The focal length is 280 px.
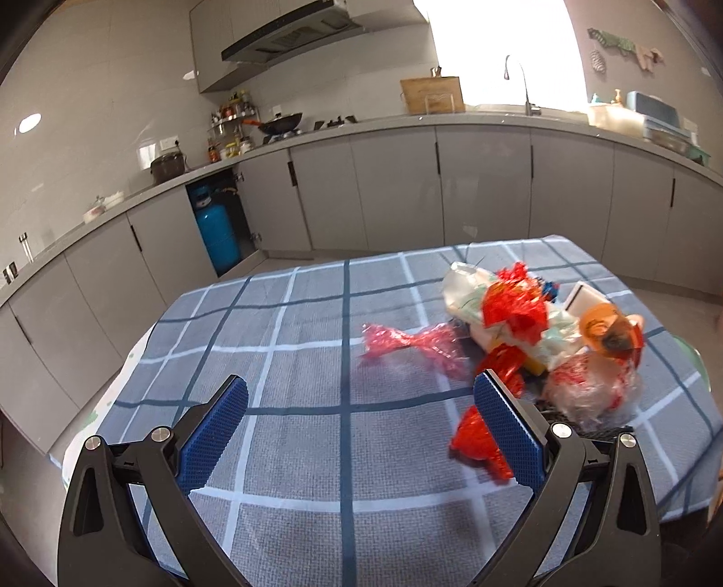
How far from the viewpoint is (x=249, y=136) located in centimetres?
197.9

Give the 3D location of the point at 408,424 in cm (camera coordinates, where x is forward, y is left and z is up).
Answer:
(24.2, -4.7, -12.1)

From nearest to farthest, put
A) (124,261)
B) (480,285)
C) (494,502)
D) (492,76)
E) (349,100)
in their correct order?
(494,502)
(480,285)
(124,261)
(492,76)
(349,100)

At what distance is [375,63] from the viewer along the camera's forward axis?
1.35 meters

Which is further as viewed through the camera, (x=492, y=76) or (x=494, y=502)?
(x=492, y=76)

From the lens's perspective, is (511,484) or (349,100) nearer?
(511,484)

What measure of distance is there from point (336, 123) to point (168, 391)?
1564 millimetres

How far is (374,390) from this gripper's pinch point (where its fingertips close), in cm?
16.8

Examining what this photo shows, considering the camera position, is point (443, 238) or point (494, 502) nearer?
point (494, 502)

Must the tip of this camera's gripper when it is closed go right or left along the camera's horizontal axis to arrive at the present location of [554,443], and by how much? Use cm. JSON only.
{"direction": "right", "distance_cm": 5.9}

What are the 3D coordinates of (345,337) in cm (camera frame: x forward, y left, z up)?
(36.4, 1.6, -5.4)

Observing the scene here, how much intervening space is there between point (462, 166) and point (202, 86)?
2107 millimetres

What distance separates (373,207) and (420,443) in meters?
1.32

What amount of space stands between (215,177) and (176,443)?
6.593ft

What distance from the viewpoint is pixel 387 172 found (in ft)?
4.12

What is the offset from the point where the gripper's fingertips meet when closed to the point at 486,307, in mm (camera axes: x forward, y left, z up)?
(75, -102, 26)

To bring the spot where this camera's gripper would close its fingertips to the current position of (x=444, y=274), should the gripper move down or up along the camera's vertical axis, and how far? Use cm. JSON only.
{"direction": "up", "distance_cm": 7.1}

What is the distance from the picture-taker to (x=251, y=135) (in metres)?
1.96

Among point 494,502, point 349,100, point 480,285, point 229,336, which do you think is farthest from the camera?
point 349,100

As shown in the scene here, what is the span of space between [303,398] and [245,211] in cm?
179.4

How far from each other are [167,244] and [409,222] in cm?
129.0

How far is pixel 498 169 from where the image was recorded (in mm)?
1022

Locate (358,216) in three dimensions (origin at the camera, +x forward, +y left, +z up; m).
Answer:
(1.464, 0.000, 0.434)

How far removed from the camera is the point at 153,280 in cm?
117.5

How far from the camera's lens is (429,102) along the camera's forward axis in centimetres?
129.6

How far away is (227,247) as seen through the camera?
1.74 metres

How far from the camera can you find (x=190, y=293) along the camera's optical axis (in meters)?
0.56
